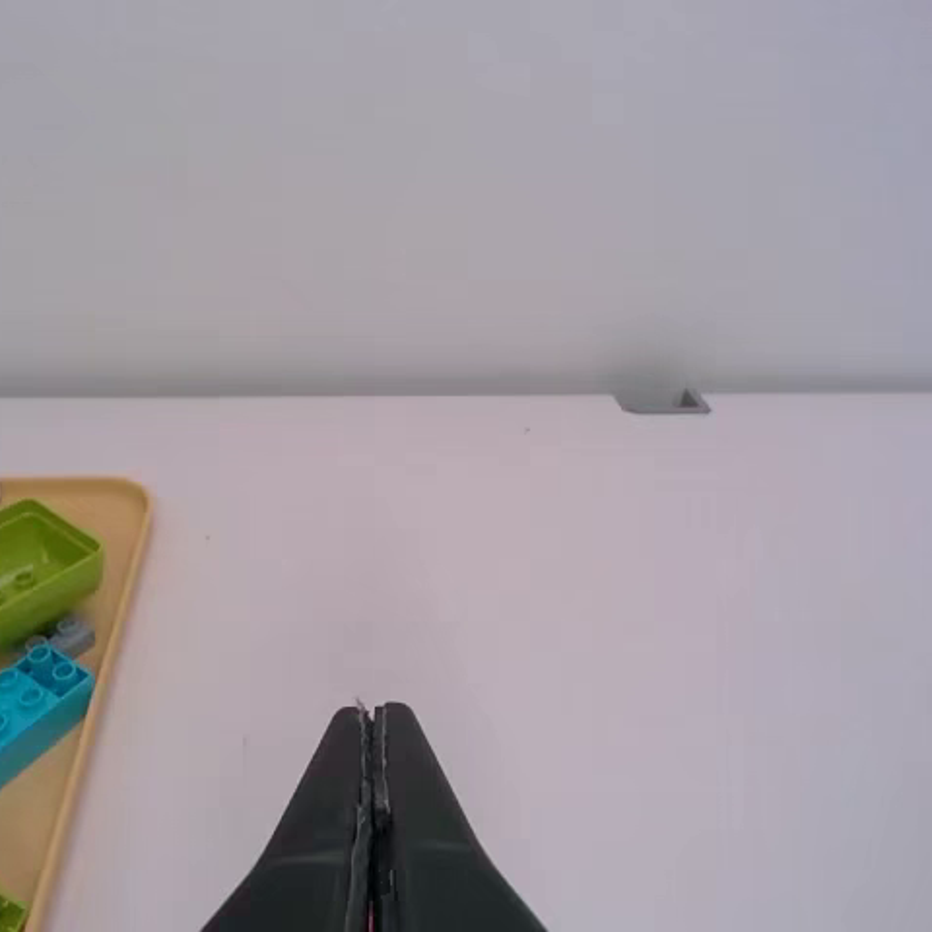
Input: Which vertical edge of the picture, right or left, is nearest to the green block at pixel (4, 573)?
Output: Left
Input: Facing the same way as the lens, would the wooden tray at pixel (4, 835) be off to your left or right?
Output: Left
